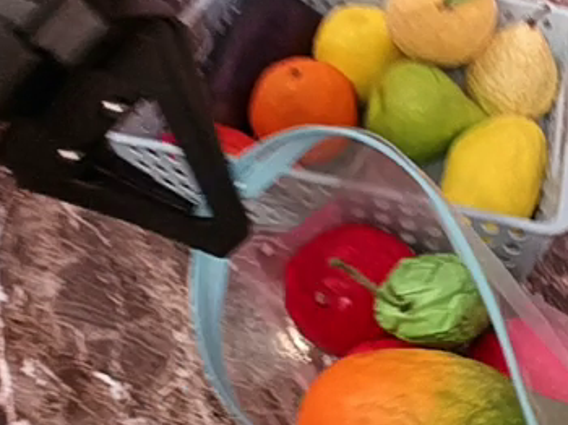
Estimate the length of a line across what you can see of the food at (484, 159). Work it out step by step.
True size ≈ 6.2 cm
Edge pixels: (449, 152), (544, 173)
Size in pixels = √((544 − 449)² + (173 − 152)²) = 97 px
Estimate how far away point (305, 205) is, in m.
0.322
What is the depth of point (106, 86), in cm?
14.3
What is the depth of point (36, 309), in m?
0.355
